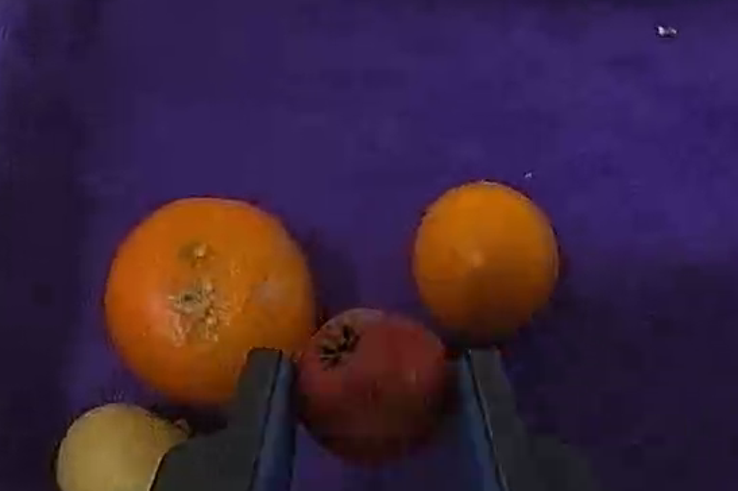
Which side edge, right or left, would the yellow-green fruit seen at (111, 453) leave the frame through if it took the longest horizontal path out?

Right.

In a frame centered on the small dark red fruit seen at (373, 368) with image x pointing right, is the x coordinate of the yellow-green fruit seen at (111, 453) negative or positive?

Negative.

